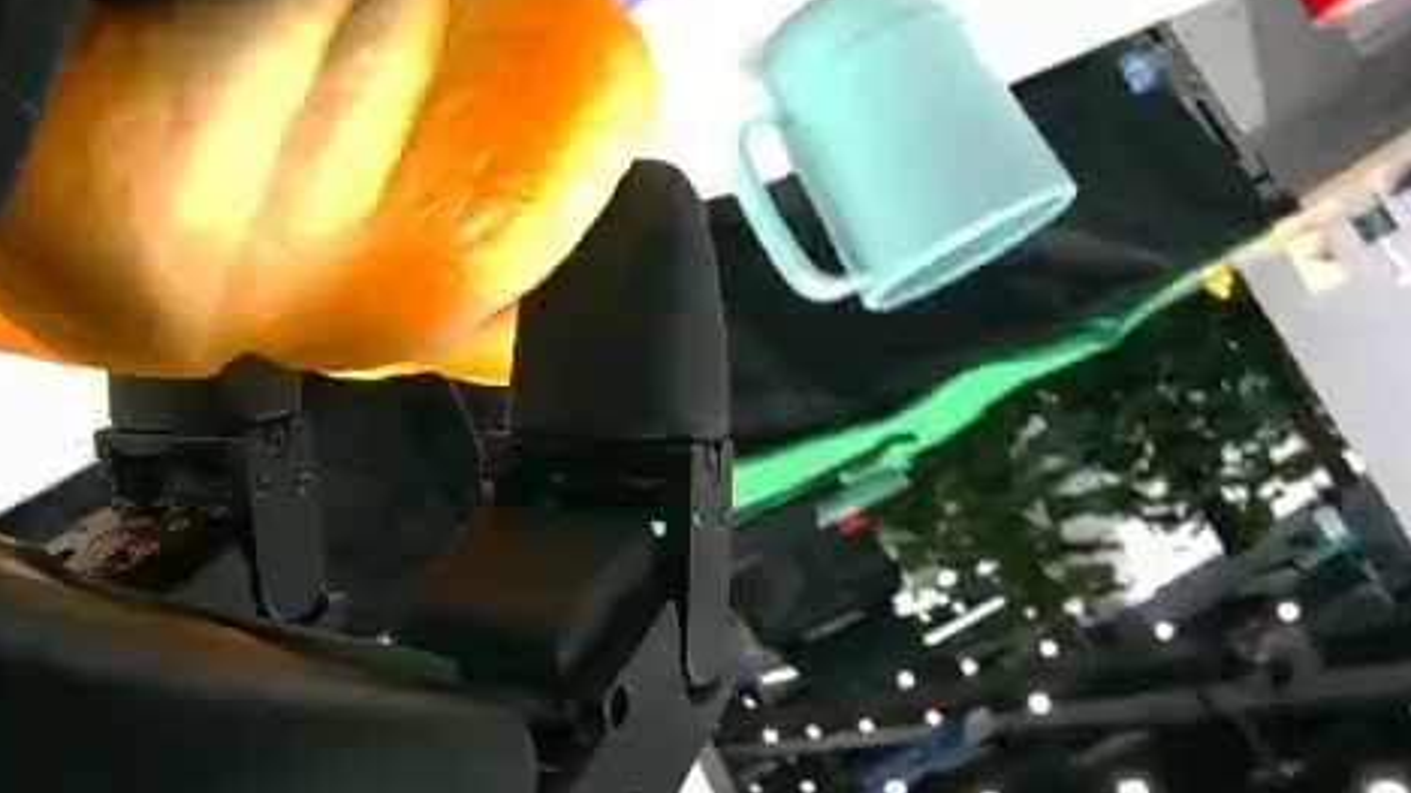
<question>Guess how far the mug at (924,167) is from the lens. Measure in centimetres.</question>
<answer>Around 38.1 centimetres</answer>
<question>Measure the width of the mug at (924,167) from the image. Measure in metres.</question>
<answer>Around 0.092 metres</answer>
